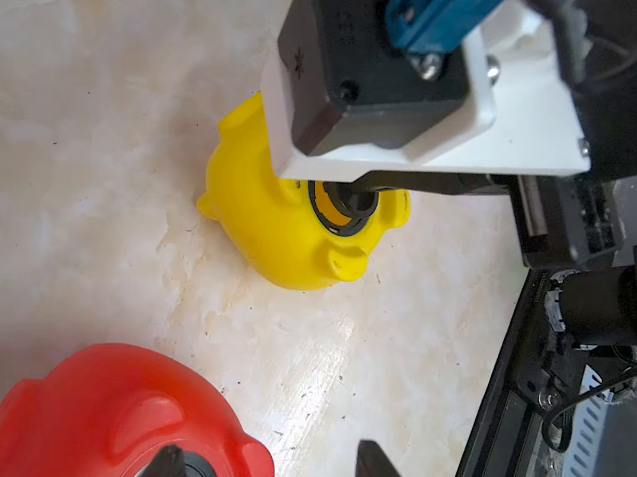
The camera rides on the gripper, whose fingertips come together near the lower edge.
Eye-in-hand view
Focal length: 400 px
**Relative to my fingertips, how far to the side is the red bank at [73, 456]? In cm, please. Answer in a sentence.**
The arm's lateral step to align the jaws with the red bank at [73, 456] is 7.1 cm left.

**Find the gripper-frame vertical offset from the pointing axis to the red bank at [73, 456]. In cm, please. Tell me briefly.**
You'd move 4.5 cm down.

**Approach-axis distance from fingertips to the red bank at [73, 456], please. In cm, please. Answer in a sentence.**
The along-axis distance from the fingertips to the red bank at [73, 456] works out to 3.6 cm.

